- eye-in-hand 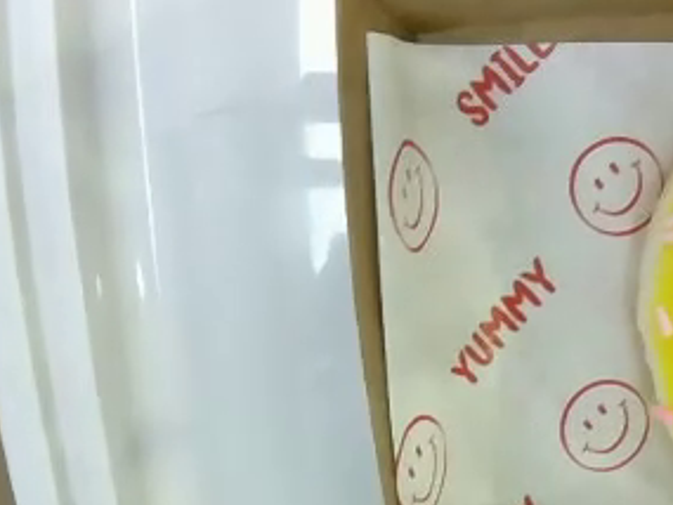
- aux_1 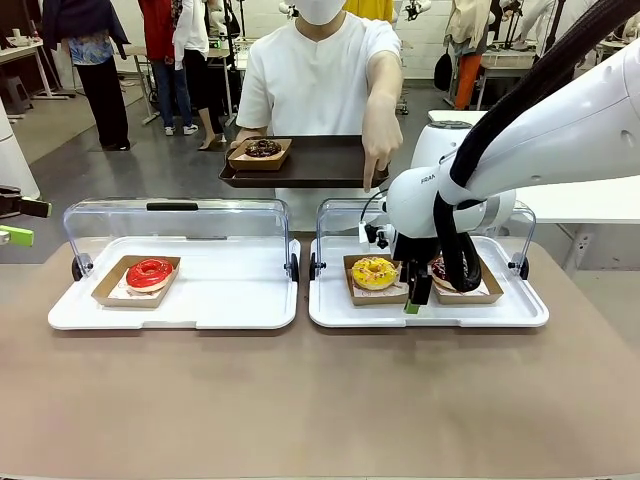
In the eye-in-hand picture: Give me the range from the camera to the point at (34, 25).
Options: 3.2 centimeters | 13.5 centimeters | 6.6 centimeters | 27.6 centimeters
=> 13.5 centimeters
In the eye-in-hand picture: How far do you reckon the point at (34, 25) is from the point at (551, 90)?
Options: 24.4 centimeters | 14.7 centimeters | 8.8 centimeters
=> 8.8 centimeters
